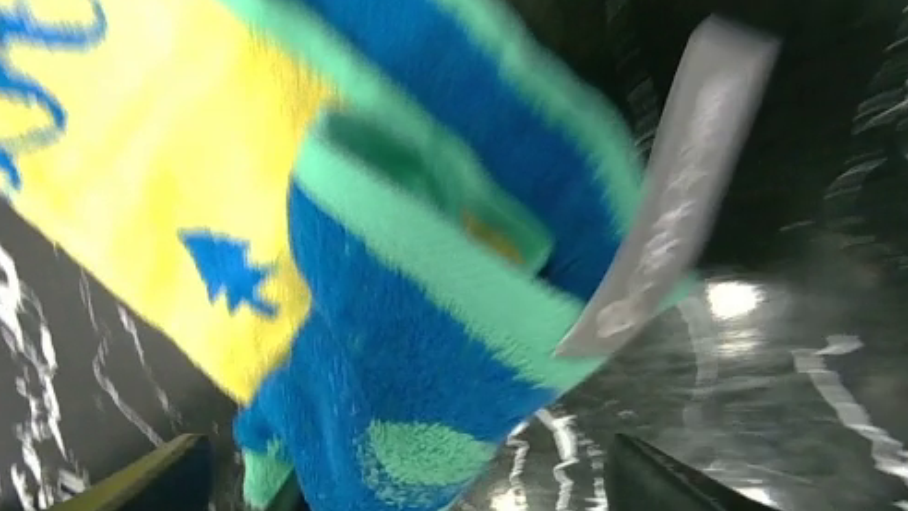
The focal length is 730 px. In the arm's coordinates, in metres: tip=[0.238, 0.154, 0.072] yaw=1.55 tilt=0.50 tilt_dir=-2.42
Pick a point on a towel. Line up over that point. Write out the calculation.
Towel: at (279, 120)
Where the gripper would land: (485, 327)
Gap right in the picture ≈ -0.054 m
Gap up in the picture ≈ 0.054 m
Picture right, in the arm's axes = (cos(yaw), sin(yaw)) = (cos(1.55), sin(1.55)) = (0.021, 1.000)
Picture up, in the arm's axes = (-sin(yaw), cos(yaw)) = (-1.000, 0.021)
Move = gap right * picture right + gap up * picture up = -0.054 * (0.021, 1.000) + 0.054 * (-1.000, 0.021) = (-0.055, -0.053) m
Goal = tip + move = (0.238, 0.154) + (-0.055, -0.053) = (0.183, 0.101) m
Length of the move = sqrt((-0.055)^2 + (-0.053)^2) = 0.076 m
Lined up to begin with (within 0.02 m)? 0.076 >= 0.02, so no
